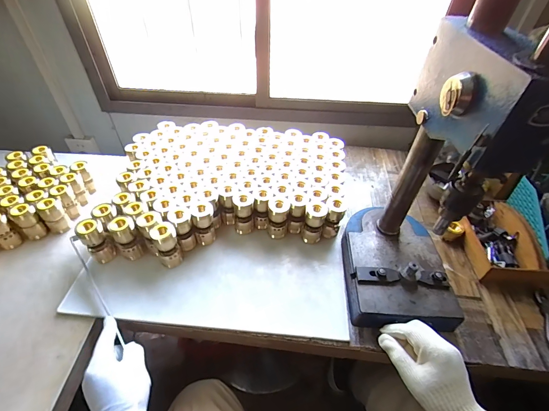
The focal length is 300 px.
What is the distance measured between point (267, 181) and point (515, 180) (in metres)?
0.528

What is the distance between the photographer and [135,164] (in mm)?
663

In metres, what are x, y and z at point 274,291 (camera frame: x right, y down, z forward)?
(-0.001, 0.161, 0.557)

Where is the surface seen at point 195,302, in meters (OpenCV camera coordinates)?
(-0.141, 0.174, 0.530)

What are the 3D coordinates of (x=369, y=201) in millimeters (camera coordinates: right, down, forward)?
(237, -11, 740)

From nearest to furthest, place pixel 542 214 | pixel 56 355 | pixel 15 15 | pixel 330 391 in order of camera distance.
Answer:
pixel 56 355 → pixel 542 214 → pixel 15 15 → pixel 330 391

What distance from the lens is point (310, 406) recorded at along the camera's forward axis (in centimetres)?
103.9

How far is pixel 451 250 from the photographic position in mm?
653

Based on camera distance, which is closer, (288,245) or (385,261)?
(385,261)

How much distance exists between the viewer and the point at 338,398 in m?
1.005

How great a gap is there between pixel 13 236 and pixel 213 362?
2.520 feet

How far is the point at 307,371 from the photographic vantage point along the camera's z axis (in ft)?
3.497

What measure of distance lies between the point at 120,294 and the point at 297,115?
0.609 metres

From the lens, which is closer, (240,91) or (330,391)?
(240,91)

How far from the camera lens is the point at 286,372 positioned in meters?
1.088

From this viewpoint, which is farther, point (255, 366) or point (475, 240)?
point (255, 366)

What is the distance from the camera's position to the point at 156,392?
3.141ft

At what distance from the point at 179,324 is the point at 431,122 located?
49.9 cm

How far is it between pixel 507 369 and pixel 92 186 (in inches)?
36.23

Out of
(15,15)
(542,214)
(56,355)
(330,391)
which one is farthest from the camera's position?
(330,391)

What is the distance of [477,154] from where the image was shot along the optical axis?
0.319 metres

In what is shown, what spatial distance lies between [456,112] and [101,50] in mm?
853

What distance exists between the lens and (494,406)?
2.745 feet
